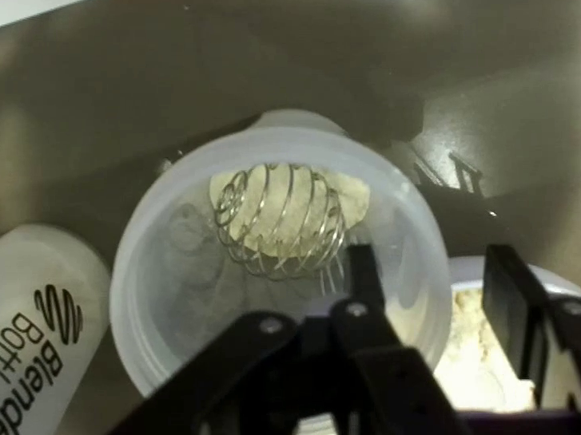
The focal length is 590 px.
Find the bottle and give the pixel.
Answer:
[165,299]

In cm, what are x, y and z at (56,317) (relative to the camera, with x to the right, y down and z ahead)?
(-8.9, 3.8, 23.0)

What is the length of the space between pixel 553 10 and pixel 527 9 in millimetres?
12

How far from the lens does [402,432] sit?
3.21 inches

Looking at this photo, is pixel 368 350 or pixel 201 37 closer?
pixel 368 350

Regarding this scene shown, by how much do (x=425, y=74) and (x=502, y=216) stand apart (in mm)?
79

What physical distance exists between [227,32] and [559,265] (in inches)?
7.70

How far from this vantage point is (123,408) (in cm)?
31.8

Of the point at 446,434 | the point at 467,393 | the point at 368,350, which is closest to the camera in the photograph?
the point at 446,434

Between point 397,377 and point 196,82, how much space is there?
19.7 centimetres

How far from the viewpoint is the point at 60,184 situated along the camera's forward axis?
10.96 inches

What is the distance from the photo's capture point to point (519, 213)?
0.918ft

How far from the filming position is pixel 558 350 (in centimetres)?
11.6

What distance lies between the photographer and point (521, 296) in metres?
0.142

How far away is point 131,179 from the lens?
0.277 m

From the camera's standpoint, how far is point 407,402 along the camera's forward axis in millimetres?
89

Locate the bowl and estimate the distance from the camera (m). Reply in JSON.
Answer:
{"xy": [484, 355], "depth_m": 0.229}

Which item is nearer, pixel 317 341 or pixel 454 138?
pixel 317 341

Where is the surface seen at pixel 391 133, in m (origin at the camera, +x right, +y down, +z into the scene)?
(0.047, -0.039, 0.268)
